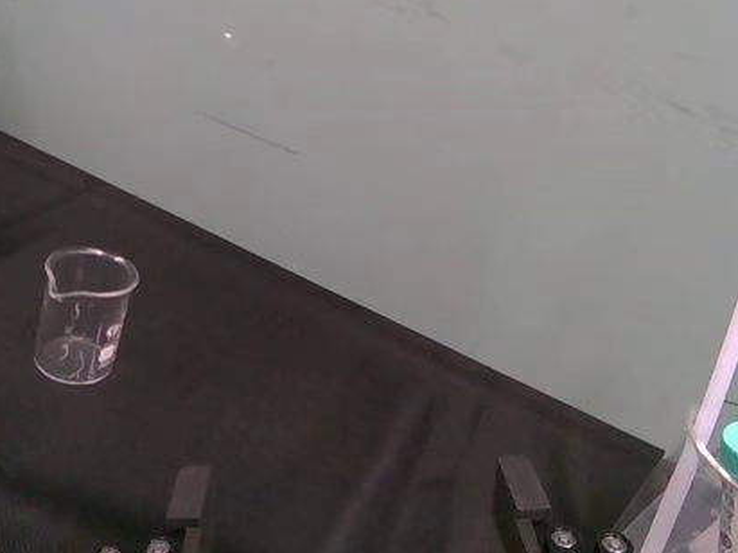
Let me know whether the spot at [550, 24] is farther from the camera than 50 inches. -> No
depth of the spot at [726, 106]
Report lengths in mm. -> 610 millimeters
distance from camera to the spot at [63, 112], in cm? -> 77.9 centimeters
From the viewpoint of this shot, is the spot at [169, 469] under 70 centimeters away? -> Yes
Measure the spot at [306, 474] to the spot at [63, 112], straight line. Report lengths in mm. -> 629 millimeters
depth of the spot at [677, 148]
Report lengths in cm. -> 63.1 centimeters
